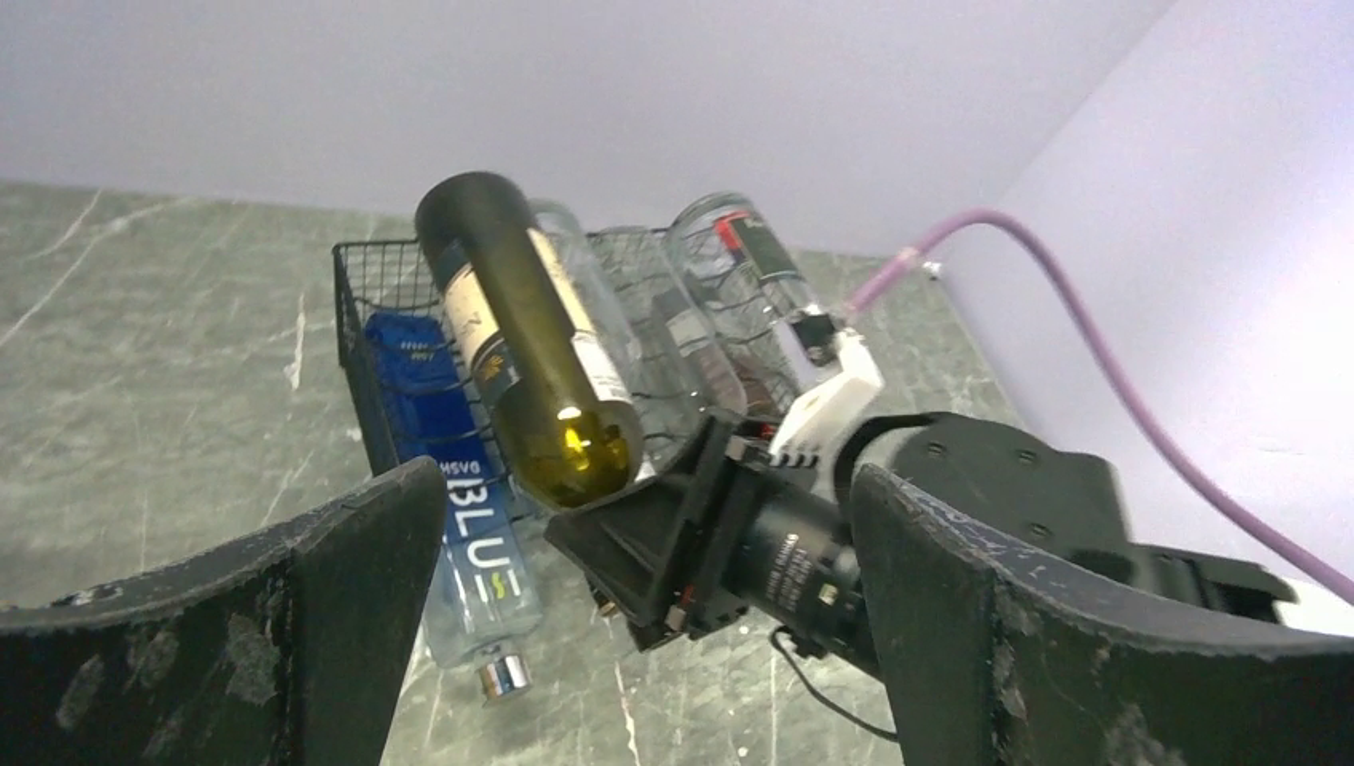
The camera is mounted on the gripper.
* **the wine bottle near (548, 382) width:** 6.8cm
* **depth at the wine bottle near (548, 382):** 35.2cm
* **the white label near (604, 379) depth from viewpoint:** 36.3cm
